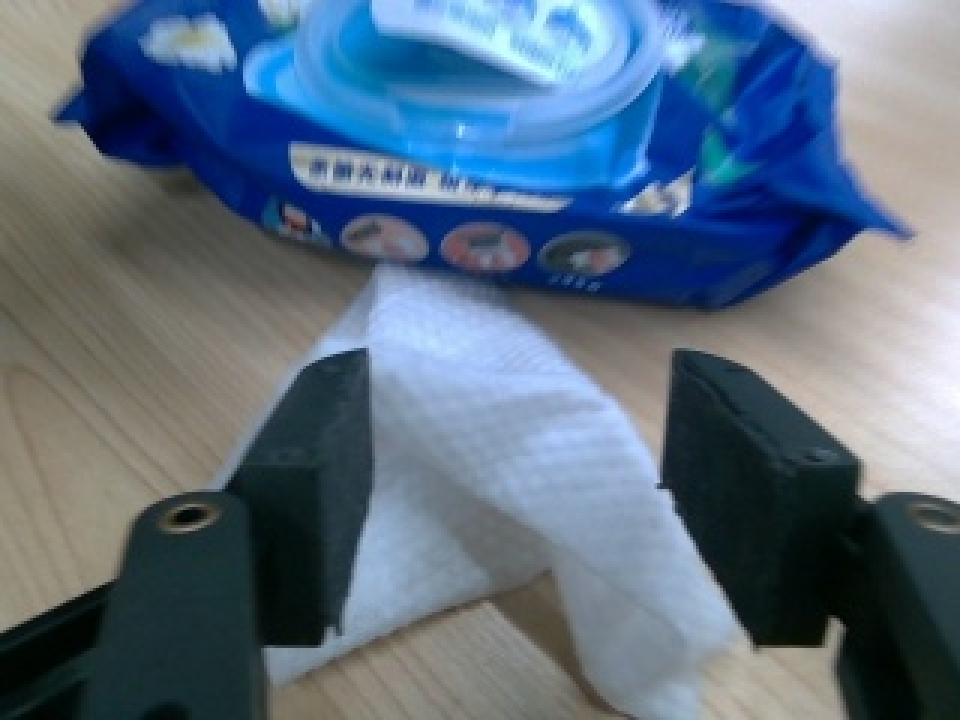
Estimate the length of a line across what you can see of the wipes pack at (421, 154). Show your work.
Physical span ≈ 19.3 cm
Edges: (109, 154), (838, 154)
Span in pixels = 838 − 109 = 729 px
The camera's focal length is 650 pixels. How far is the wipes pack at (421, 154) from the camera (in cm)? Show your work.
Distance = focal length × physical span / span in pixels = 650 × 19.3 / 729 = 17.2 cm
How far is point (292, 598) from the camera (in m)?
0.071
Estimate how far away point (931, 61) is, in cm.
28.0
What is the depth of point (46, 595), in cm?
12.4
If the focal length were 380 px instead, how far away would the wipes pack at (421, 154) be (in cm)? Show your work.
Distance = focal length × physical span / span in pixels = 380 × 19.3 / 729 = 10.1 cm
